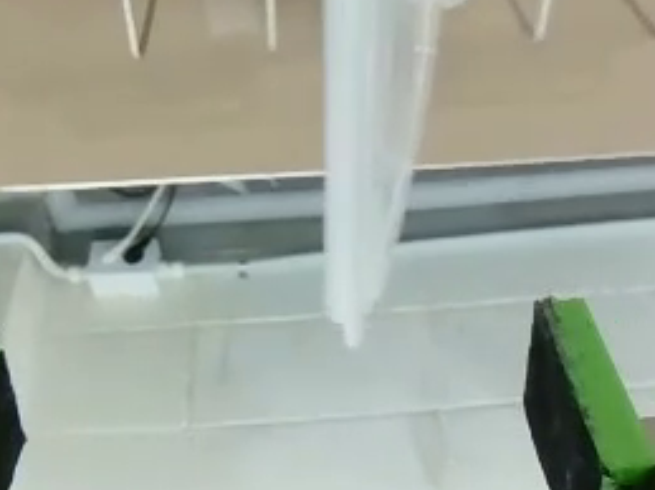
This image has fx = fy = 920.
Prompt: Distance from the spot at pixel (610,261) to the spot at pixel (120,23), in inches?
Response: 58 in

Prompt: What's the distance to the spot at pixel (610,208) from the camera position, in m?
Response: 1.76 m

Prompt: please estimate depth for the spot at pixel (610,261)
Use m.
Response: 1.69 m

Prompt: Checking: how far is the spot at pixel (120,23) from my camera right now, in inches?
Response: 14 in

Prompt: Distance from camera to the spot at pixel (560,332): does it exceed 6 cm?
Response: Yes

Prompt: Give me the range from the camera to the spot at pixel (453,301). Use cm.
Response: 166 cm

